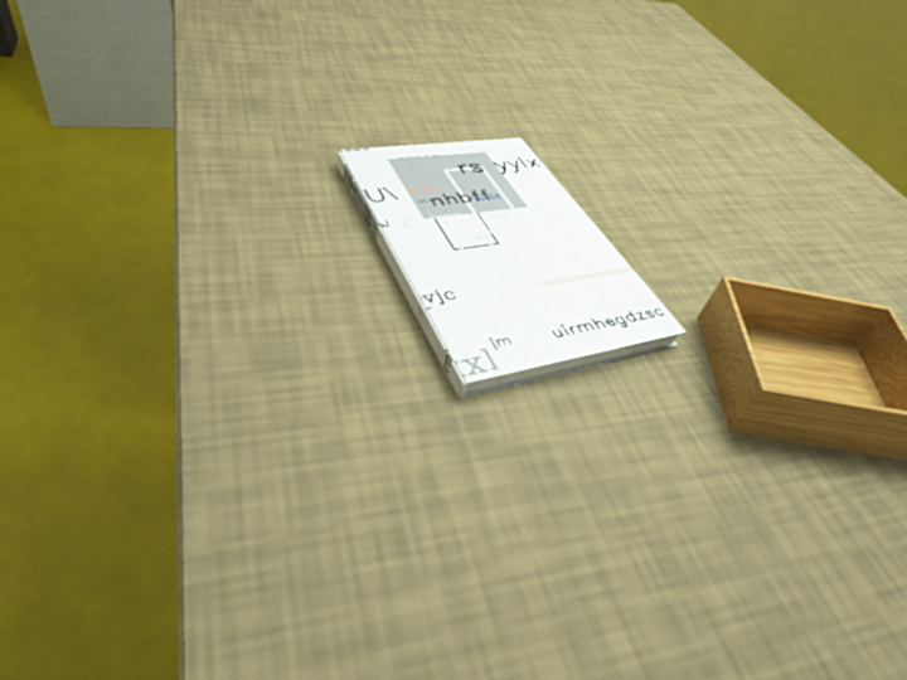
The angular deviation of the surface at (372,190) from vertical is 90°.
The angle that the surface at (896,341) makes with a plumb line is 0°.
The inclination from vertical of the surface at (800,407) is 0°.
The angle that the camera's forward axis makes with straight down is 45°.
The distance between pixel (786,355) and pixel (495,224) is 16.8cm.
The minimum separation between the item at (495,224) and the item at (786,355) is 1.6cm.
